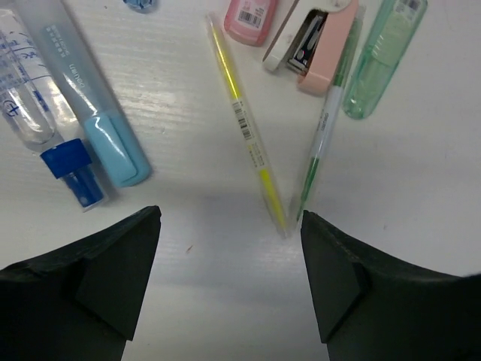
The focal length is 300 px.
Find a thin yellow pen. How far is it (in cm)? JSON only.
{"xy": [256, 150], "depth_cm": 19.9}
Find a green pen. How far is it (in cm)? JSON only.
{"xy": [336, 90], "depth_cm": 19.3}
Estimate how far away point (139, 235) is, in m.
0.122
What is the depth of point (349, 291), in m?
0.081
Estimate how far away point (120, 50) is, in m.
0.179
